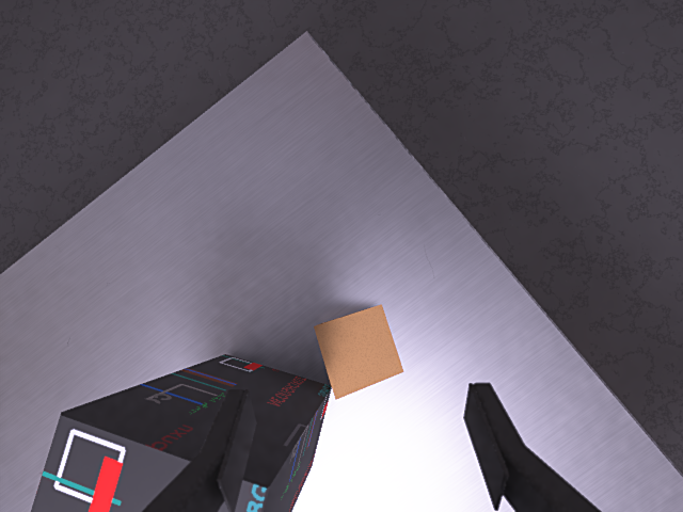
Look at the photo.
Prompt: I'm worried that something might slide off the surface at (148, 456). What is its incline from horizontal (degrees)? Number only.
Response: 0

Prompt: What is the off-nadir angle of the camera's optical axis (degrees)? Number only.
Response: 10

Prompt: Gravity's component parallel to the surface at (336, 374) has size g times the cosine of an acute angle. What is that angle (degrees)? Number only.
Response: 64

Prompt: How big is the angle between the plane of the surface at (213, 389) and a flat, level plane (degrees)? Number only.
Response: 90

